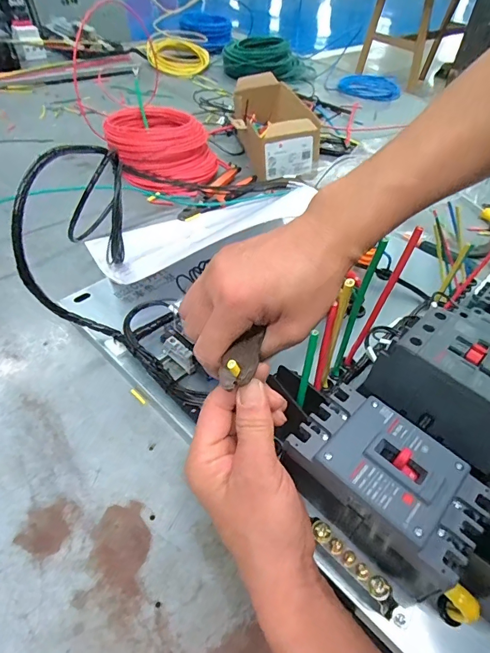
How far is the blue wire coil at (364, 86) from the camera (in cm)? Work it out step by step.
Endpoints: (337, 83), (400, 90)
Physical size ≈ 17.0 cm
Apparent size = √((400 - 337)² + (90 - 83)²) = 63 px
Focal length ≈ 400 px
Depth = focal length · physical size / apparent size = 400 · 17.0 / 63 = 107.9 cm
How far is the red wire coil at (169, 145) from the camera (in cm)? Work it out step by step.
Endpoints: (103, 135), (208, 135)
Physical size ≈ 18.2 cm
Apparent size = 208 - 103 = 105 px
Depth = focal length · physical size / apparent size = 400 · 18.2 / 105 = 69.3 cm
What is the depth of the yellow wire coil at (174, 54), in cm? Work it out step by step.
Endpoints: (145, 51), (209, 63)
Physical size ≈ 19.0 cm
Apparent size = √((209 - 145)² + (63 - 51)²) = 65 px
Depth = focal length · physical size / apparent size = 400 · 19.0 / 65 = 116.9 cm
